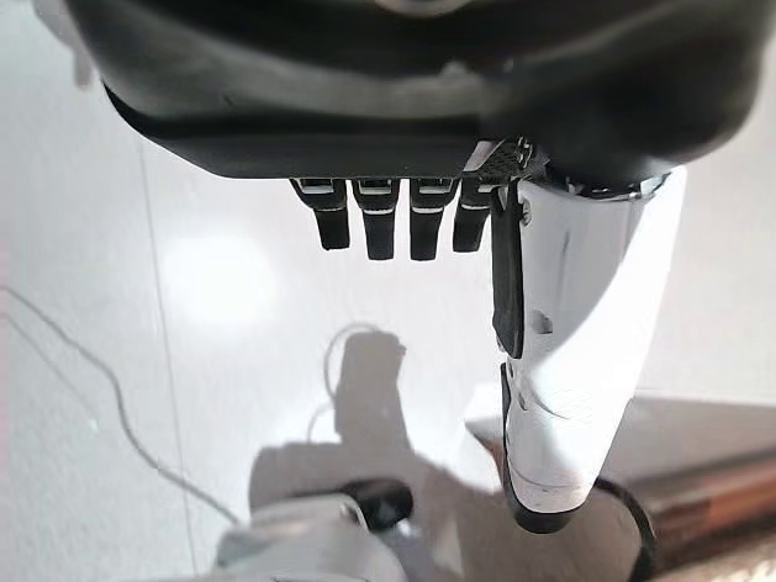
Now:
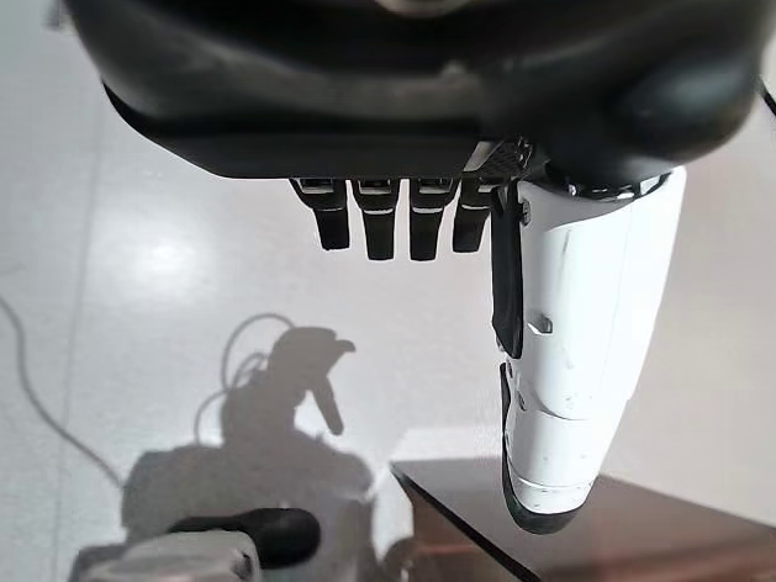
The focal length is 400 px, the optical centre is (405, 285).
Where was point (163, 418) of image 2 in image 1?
[272, 424]
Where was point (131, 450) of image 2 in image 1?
[251, 455]
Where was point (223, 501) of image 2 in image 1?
[336, 491]
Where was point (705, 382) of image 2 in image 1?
out of view
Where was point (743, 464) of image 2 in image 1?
out of view
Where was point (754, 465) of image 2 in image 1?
out of view
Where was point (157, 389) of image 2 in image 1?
[263, 399]
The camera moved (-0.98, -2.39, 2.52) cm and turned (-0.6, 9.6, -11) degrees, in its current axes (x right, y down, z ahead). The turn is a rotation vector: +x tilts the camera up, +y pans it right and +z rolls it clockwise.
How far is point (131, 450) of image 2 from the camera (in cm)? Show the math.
Same point in image 1: (251, 455)
Lens distortion: small
Corrected for the turn = (251, 455) rotated by (0.6, -9.6, 11) degrees = (136, 423)
Disparity in y = 423 - 450 = -27 px
Pixels from centre = 423 - 285 = 138 px
Depth = (focal length * move down - pixels from centre * move ahead) / disparity = (400 * (-2.39) - 138 * 2.52) / (-27) = (-956 - 347.76) / (-27) = -1303.76 / (-27) = 48.3 cm
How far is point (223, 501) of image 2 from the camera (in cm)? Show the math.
Same point in image 1: (336, 491)
Lens distortion: small
Corrected for the turn = (336, 491) rotated by (0.6, -9.6, 11) degrees = (225, 472)
Disparity in y = 472 - 501 = -29 px
Pixels from centre = 472 - 285 = 187 px
Depth = (focal length * move down - pixels from centre * move ahead) / disparity = (400 * (-2.39) - 187 * 2.52) / (-29) = (-956 - 471.24) / (-29) = -1427.24 / (-29) = 49.2 cm
